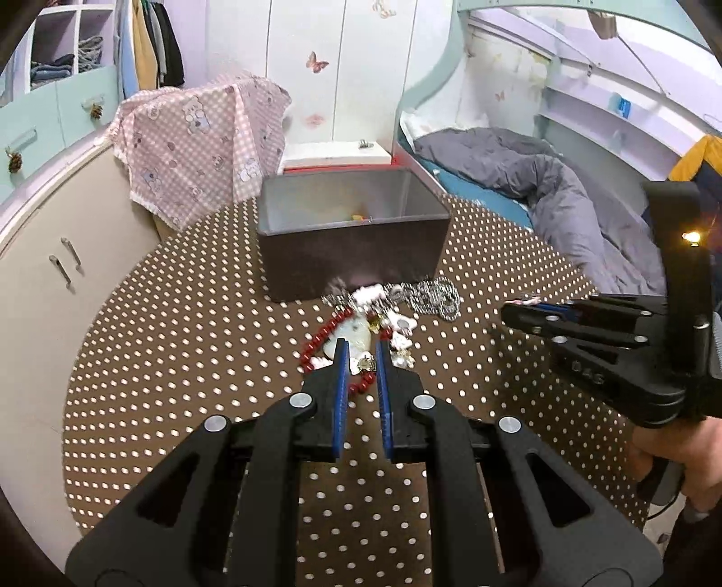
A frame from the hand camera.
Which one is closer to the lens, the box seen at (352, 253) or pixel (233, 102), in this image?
box seen at (352, 253)
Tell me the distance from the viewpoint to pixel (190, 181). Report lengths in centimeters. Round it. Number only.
79
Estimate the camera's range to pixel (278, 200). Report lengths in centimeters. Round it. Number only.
25
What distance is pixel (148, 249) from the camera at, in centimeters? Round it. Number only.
86
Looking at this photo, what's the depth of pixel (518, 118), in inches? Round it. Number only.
61
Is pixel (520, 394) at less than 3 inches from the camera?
no
